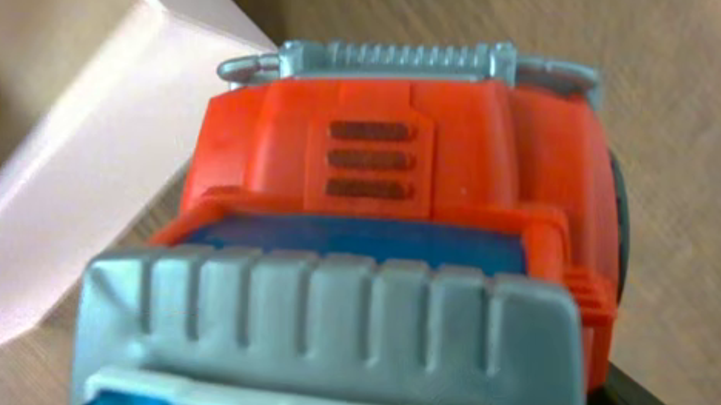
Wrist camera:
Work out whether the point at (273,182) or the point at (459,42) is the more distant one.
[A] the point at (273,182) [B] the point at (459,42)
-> [B] the point at (459,42)
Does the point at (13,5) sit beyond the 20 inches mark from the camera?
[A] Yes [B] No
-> [B] No
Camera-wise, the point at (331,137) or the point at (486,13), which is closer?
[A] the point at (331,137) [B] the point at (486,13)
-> [A] the point at (331,137)
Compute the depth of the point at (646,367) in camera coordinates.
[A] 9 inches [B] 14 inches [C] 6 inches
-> [A] 9 inches
